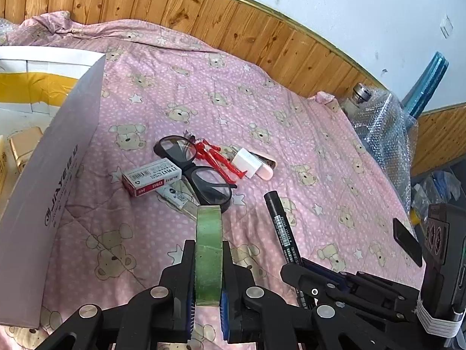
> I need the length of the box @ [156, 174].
7.3 centimeters.
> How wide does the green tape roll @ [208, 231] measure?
1.0 centimeters.
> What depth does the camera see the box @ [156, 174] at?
28.7 centimeters.
